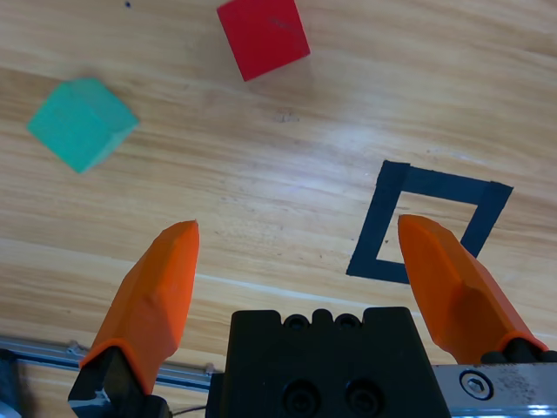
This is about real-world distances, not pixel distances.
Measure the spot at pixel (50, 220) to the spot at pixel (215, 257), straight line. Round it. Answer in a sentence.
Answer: The spot at pixel (50, 220) and the spot at pixel (215, 257) are 14 cm apart.
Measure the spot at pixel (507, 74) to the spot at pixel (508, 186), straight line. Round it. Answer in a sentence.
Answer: The spot at pixel (507, 74) and the spot at pixel (508, 186) are 8 cm apart.
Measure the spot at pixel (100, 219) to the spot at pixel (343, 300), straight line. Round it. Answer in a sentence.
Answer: The spot at pixel (100, 219) and the spot at pixel (343, 300) are 22 cm apart.
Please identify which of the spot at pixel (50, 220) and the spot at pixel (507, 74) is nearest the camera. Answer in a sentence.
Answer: Comparing how far the spot at pixel (50, 220) and the spot at pixel (507, 74) are from the camera, the nearer is the spot at pixel (507, 74).
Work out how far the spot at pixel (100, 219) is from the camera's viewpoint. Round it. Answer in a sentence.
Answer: The image puts the spot at pixel (100, 219) at a depth of 28 cm.
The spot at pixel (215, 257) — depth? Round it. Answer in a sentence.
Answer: The spot at pixel (215, 257) appears at a camera distance of 29 cm.
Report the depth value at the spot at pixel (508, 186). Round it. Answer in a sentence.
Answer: The spot at pixel (508, 186) has a depth from the camera of 26 cm.
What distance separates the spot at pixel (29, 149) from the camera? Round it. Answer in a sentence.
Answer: The distance from the camera to the spot at pixel (29, 149) is 25 cm.
